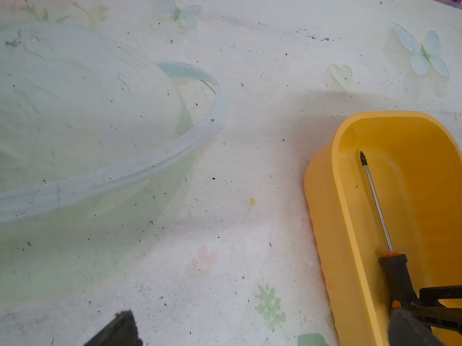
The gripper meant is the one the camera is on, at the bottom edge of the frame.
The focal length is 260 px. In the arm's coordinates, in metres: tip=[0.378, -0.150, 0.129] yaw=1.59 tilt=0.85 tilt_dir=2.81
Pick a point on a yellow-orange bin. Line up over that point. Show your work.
Yellow-orange bin: pixel (327, 213)
Spot straight below the gripper: (207, 300)
Gap right in the image ≈ 0.089 m
Gap up in the image ≈ 0.063 m
Image right, in the arm's axes = (cos(yaw), sin(yaw)) = (cos(1.59), sin(1.59)) = (-0.019, 1.000)
Image up, in the arm's axes = (-sin(yaw), cos(yaw)) = (-1.000, -0.019)
Move = gap right × image right + gap up × image up = 0.089 × (-0.019, 1.000) + 0.063 × (-1.000, -0.019) = (-0.065, 0.088) m
New position = tip + move = (0.378, -0.150) + (-0.065, 0.088) = (0.313, -0.062) m
Length of the move = √((-0.065)² + 0.088²) = 0.109 m
Lined up before moving (within 0.02 m)? 0.109 ≥ 0.02, so no
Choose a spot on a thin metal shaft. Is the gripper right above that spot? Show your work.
Thin metal shaft: pixel (377, 206)
Spot straight below the gripper: (207, 300)
Gap right in the image ≈ 0.181 m
Gap up in the image ≈ 0.084 m
Image right, in the arm's axes = (cos(yaw), sin(yaw)) = (cos(1.59), sin(1.59)) = (-0.019, 1.000)
Image up, in the arm's axes = (-sin(yaw), cos(yaw)) = (-1.000, -0.019)
Move = gap right × image right + gap up × image up = 0.181 × (-0.019, 1.000) + 0.084 × (-1.000, -0.019) = (-0.087, 0.179) m
New position = tip + move = (0.378, -0.150) + (-0.087, 0.179) = (0.291, 0.029) m
Length of the move = √((-0.087)² + 0.179²) = 0.199 m
Lined up (within 0.02 m)? 0.199 ≥ 0.02, so no
